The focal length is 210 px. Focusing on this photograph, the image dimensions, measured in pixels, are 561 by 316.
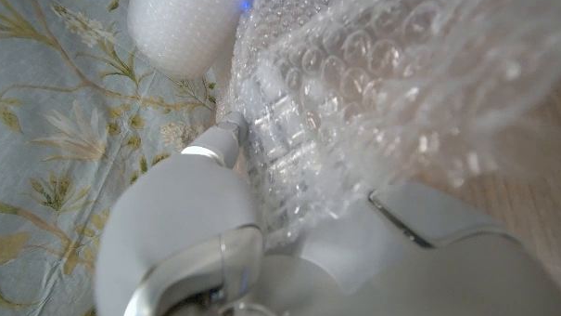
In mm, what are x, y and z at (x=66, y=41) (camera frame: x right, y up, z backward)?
(-433, 215, -420)

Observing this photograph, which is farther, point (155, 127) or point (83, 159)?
point (155, 127)

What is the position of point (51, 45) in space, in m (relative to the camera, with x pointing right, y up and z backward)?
(-0.438, 0.197, -0.398)

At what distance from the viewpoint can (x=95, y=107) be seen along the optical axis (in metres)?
0.425

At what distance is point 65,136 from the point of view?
1.211 feet

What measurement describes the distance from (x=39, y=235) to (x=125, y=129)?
0.733 feet

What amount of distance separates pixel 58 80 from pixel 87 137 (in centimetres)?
10.6

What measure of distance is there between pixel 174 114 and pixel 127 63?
145mm

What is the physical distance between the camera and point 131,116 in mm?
475

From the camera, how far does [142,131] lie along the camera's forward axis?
48.4 centimetres

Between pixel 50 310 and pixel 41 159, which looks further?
pixel 41 159

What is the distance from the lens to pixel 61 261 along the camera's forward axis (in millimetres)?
322

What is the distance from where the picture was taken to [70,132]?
1.237ft

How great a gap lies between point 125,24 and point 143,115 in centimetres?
22.5

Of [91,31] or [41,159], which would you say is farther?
[91,31]

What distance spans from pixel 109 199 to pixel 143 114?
19.6 cm

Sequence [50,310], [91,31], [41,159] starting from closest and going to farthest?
1. [50,310]
2. [41,159]
3. [91,31]

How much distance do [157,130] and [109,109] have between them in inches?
3.79

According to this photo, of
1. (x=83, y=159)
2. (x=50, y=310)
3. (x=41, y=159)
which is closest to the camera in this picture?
(x=50, y=310)

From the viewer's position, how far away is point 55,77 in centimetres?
38.4

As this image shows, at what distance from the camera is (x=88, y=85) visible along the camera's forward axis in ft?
1.398

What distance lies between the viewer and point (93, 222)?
366mm

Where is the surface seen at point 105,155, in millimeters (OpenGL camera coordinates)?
(-350, 4, -411)
